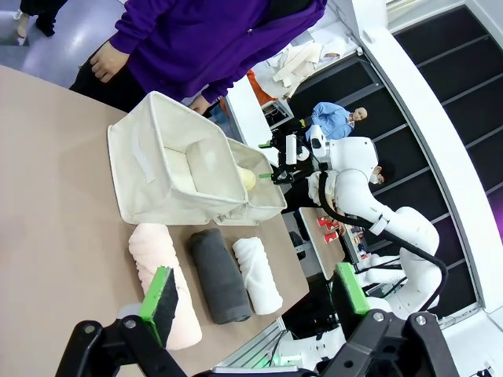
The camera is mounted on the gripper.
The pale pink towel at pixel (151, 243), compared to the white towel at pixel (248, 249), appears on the left side in the image.
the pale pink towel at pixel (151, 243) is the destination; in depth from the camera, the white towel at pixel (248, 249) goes closer
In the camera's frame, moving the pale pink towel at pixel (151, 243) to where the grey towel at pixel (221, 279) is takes 101 mm right, 95 mm down and 125 mm forward.
